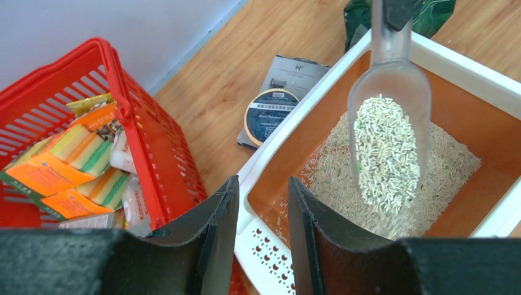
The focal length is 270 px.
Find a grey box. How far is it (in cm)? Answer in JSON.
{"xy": [295, 73], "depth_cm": 50.6}
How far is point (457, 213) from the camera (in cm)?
36.3
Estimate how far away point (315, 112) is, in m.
0.37
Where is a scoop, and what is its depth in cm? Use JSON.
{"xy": [393, 80], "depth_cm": 19.5}
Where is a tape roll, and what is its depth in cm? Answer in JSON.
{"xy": [270, 107], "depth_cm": 45.2}
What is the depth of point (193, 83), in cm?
60.7
